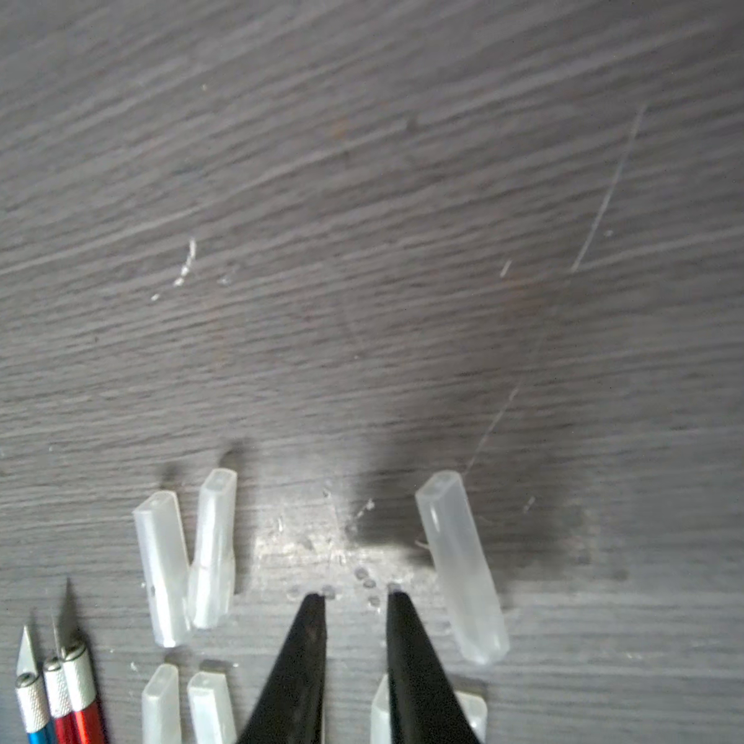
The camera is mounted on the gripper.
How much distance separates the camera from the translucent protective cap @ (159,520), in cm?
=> 12.3
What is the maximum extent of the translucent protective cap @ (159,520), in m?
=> 0.047
